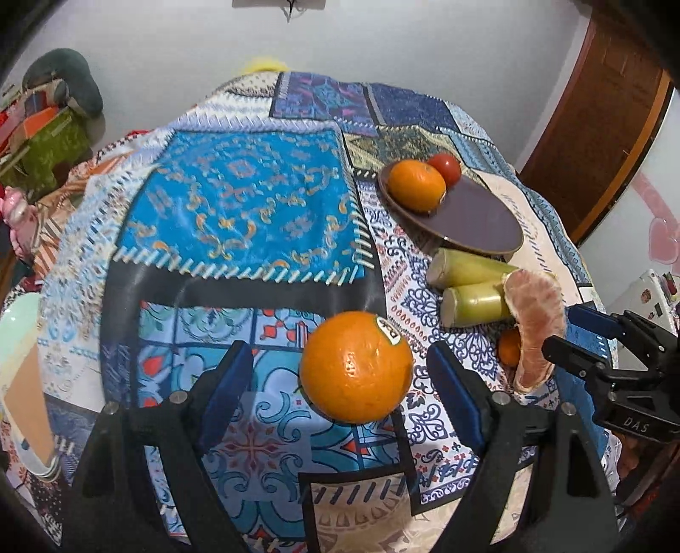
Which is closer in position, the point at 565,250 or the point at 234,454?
the point at 234,454

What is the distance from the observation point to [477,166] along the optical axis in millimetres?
429

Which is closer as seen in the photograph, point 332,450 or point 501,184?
point 332,450

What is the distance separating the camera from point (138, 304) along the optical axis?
0.151 meters

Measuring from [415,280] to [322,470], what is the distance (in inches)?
6.51

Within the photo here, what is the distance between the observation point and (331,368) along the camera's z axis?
0.406ft

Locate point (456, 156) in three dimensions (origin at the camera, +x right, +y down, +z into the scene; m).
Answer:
(0.214, -0.218, 0.417)

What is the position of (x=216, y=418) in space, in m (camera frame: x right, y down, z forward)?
(-0.040, 0.046, 0.068)

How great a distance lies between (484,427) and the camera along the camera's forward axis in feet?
0.197

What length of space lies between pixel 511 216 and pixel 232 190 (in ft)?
1.112

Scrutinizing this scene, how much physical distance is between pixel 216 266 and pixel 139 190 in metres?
0.111

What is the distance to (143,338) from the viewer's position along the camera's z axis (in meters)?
0.146

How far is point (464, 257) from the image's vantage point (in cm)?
20.7

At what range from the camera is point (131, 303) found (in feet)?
0.485

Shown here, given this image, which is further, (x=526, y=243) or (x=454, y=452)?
(x=526, y=243)

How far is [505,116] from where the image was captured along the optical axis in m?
1.372

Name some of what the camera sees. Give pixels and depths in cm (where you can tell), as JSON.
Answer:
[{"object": "stickered orange", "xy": [356, 366], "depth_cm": 12.3}, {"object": "pale green dish", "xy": [18, 358]}, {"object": "wooden door", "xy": [595, 141]}]

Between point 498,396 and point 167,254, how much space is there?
222 millimetres
